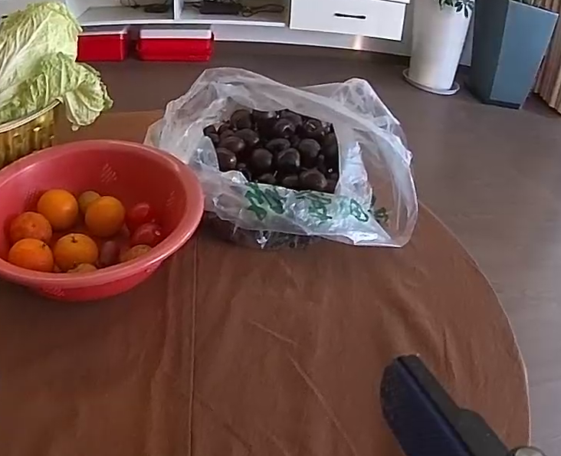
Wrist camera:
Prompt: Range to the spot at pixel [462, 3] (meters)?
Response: 1.805m

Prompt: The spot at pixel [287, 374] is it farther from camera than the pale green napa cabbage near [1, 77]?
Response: no

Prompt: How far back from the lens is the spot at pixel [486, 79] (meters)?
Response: 2.080m

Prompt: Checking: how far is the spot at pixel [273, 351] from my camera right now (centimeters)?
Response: 32.5cm

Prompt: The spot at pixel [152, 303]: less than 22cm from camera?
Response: no

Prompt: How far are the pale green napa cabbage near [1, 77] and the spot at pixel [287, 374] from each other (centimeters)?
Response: 35.7cm

